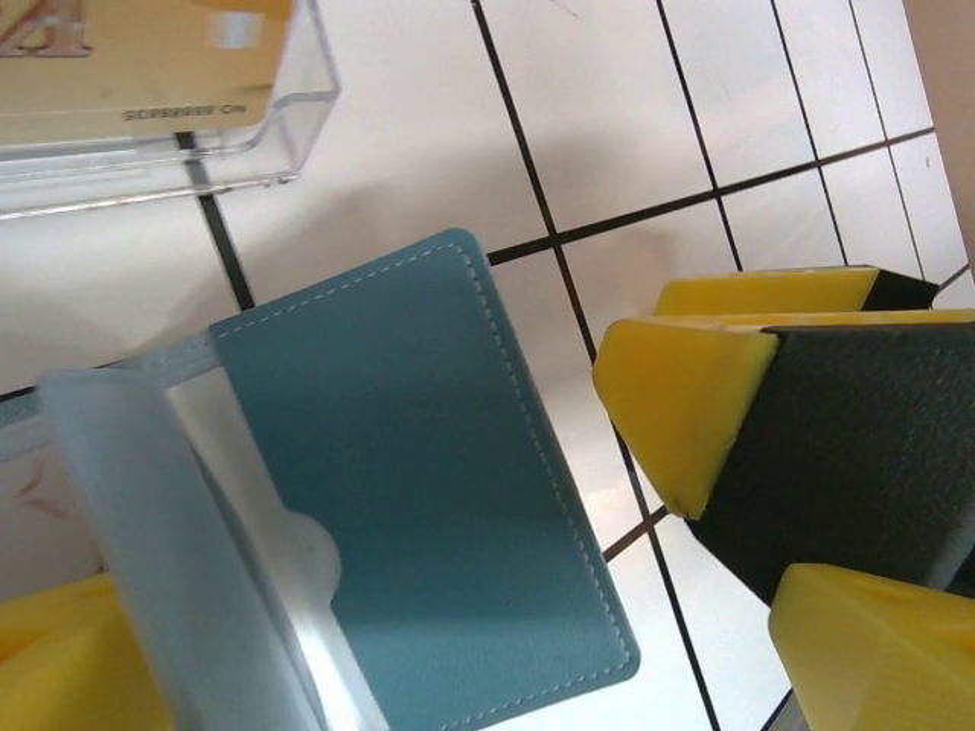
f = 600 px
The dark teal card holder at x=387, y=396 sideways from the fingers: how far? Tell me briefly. Around 22 mm left.
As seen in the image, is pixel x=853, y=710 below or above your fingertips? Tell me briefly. In the image, pixel x=853, y=710 is below the fingertips.
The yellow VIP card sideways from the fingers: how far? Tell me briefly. Around 71 mm left.
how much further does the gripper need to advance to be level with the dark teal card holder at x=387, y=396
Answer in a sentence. It's 40 mm.
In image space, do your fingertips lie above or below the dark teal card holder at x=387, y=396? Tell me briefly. The fingertips appear below the dark teal card holder at x=387, y=396 in the photo.
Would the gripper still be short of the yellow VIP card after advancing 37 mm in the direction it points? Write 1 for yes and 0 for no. 1
